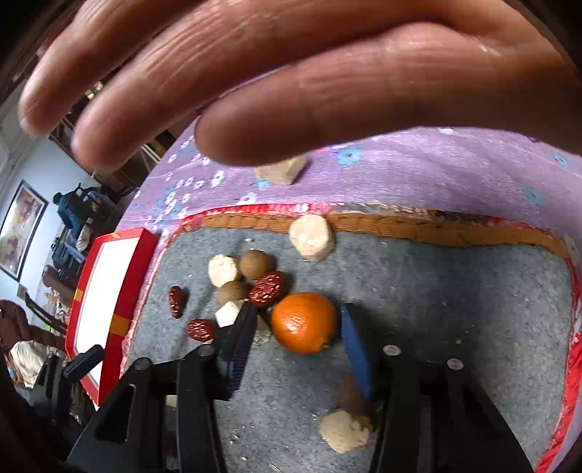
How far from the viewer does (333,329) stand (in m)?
0.11

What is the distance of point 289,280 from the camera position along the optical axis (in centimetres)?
15.0

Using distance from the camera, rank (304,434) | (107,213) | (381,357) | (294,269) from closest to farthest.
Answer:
(381,357) → (304,434) → (294,269) → (107,213)

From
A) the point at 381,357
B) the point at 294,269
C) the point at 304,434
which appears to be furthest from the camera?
the point at 294,269

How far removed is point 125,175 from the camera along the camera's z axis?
2.69m

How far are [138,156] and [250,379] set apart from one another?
420.1 centimetres

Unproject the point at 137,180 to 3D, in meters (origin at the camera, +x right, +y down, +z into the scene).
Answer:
(-2.638, -1.165, 2.881)

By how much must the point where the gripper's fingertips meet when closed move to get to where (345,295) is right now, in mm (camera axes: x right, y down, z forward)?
(28, -10, 1)

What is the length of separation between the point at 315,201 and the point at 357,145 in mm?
76

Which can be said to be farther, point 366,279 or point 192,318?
point 192,318

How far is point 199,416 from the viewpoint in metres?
0.04

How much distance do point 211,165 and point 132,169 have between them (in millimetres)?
3793

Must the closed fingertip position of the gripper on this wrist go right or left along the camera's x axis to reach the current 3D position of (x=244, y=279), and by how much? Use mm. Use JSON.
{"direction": "left", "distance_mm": 39}

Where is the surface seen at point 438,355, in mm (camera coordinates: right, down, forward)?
(76, 56, 93)

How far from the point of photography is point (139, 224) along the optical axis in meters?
0.33

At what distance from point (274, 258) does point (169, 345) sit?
0.420 ft

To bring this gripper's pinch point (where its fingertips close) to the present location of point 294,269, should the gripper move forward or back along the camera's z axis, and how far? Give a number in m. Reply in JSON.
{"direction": "forward", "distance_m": 0.023}

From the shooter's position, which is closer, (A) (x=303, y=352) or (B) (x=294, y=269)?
(A) (x=303, y=352)

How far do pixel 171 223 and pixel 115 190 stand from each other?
4.21 metres

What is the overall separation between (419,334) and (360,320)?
0.137 feet

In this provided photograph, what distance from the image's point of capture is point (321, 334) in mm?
102

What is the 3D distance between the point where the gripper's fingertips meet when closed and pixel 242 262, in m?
0.05

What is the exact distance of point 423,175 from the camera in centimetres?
14.6

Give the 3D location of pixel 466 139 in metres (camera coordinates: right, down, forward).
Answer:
(0.159, -0.105, 0.145)

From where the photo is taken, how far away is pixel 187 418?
4.3 cm

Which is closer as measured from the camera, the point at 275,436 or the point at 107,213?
the point at 275,436

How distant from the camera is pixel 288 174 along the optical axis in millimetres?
190
